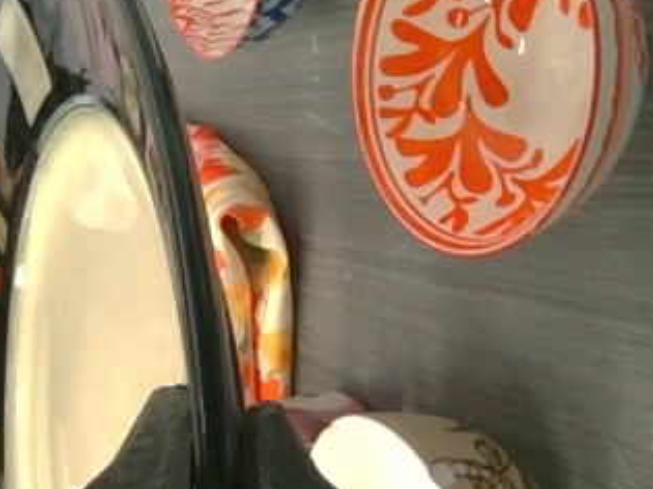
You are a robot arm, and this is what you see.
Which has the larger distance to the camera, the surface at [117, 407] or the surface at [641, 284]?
I think the surface at [641, 284].
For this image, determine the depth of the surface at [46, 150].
About 21.4 centimeters.
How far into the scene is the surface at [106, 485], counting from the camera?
Roughly 9.9 centimeters.
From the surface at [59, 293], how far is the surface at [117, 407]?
Straight line: 4.0 centimeters.
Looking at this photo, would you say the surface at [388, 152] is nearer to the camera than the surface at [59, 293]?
No.
